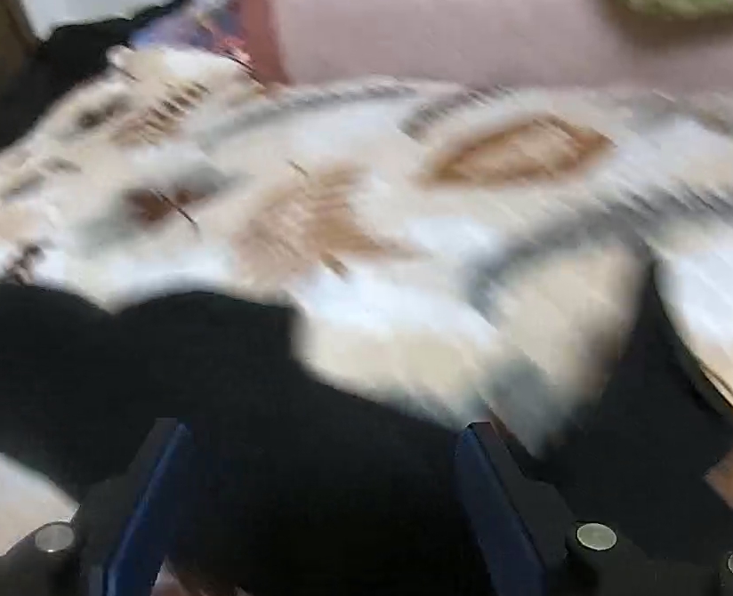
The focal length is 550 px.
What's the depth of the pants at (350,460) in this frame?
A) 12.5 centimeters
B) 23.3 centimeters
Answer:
B) 23.3 centimeters
